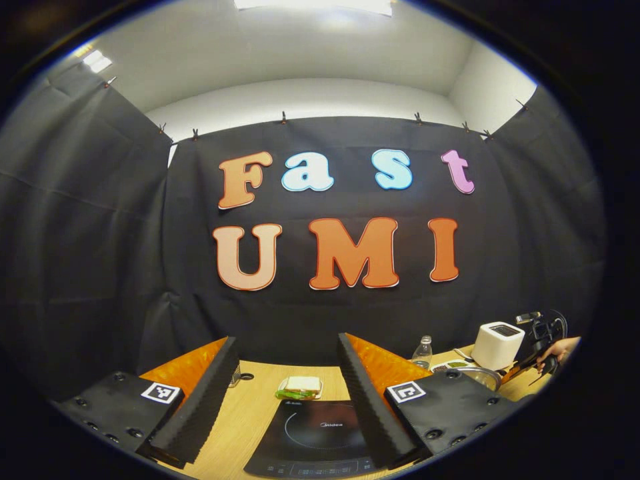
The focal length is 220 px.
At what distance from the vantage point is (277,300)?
0.82 m

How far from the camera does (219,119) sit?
167.5cm

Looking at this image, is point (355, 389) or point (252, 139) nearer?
point (355, 389)

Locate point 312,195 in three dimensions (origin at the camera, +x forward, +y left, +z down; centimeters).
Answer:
(88.2, 2.9, -21.2)

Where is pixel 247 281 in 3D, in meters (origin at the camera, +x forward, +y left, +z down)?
(0.840, 0.302, 0.201)

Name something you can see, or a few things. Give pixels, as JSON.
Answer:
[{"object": "cooktop", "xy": [317, 433]}]

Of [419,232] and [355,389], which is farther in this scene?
[419,232]

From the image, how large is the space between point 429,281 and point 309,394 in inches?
25.87

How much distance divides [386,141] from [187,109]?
2278 mm

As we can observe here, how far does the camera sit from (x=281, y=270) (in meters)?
0.84

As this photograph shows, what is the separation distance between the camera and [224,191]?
2.970 feet

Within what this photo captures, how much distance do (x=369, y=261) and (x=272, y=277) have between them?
1.295ft

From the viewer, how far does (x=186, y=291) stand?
0.84 metres

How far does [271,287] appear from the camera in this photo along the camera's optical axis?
2.736 ft

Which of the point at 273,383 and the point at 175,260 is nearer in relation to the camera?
the point at 273,383

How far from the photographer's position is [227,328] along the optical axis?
0.82 meters

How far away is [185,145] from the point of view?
928 millimetres

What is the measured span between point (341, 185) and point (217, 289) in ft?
2.46
